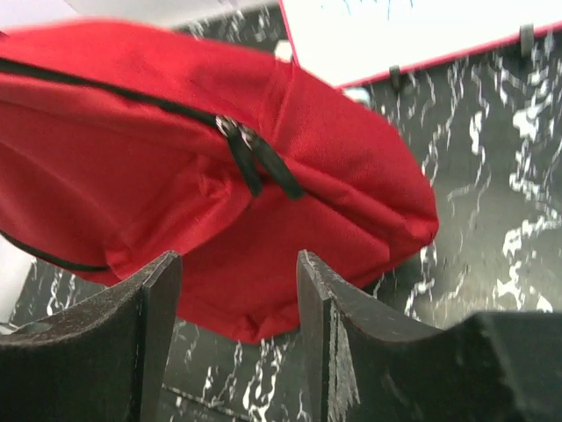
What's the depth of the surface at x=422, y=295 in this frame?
Approx. 449 millimeters.
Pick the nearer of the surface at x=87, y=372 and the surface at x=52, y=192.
The surface at x=87, y=372.
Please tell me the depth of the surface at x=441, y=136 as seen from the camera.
Approx. 507 millimeters.
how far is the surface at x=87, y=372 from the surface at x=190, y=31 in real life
Approx. 882 millimeters.
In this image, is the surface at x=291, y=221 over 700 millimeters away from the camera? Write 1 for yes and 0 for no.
0
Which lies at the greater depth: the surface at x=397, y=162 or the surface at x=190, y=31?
The surface at x=190, y=31.
